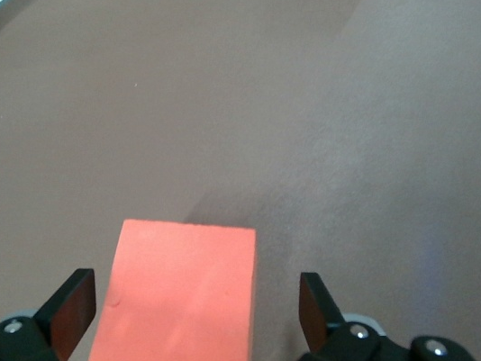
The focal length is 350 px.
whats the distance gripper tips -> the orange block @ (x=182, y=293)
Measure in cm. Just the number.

2.8

